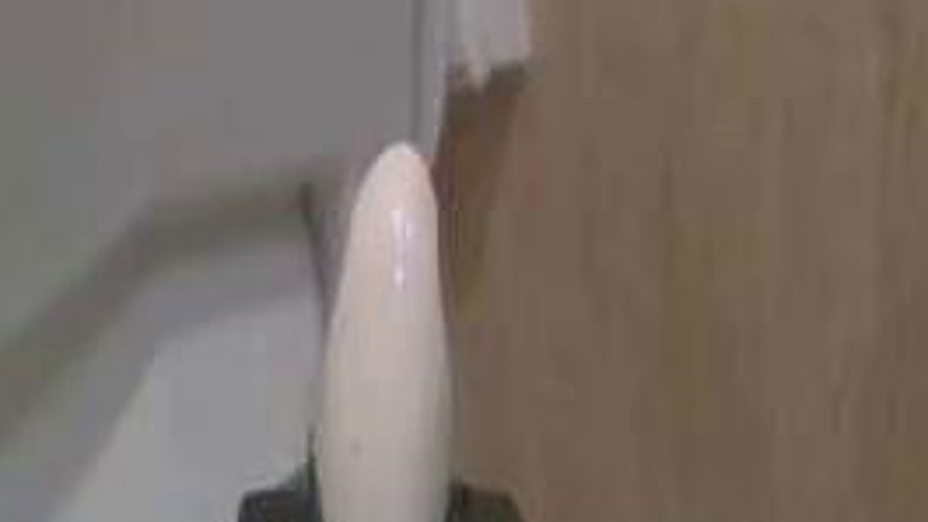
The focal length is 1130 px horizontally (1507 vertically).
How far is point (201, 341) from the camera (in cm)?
29.0
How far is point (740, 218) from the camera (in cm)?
56.8
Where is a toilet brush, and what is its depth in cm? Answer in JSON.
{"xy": [383, 387], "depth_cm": 17.5}
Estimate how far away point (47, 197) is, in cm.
24.5
